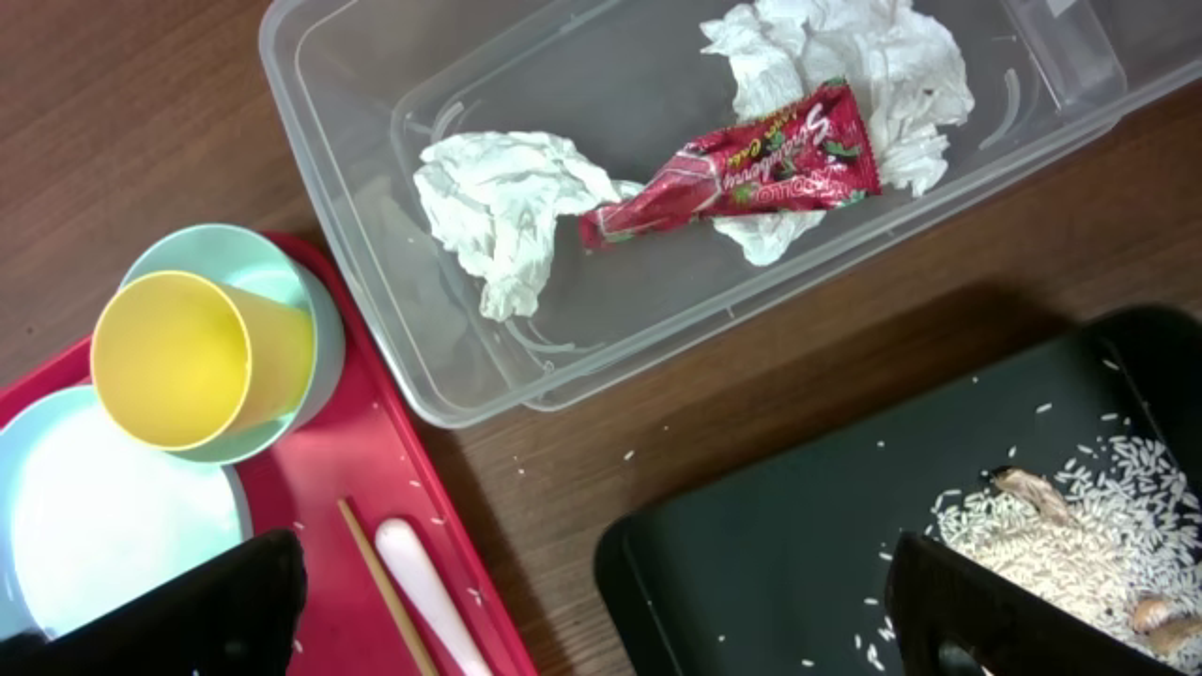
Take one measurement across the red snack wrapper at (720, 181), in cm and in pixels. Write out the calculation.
True size ≈ 13.4 cm
Opposite edges: (580, 229), (867, 133)
Size in the image = √((867 − 580)² + (229 − 133)²) = 303 px
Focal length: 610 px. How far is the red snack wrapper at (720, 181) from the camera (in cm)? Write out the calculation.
Distance from the camera = focal length × true size / size in the image = 610 × 13.4 / 303 = 27.0 cm
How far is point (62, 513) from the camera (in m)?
0.357
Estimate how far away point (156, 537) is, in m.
0.347
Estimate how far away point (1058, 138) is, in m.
0.275
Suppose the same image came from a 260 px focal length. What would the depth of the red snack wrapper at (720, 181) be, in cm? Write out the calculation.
Distance from the camera = focal length × true size / size in the image = 260 × 13.4 / 303 = 11.5 cm
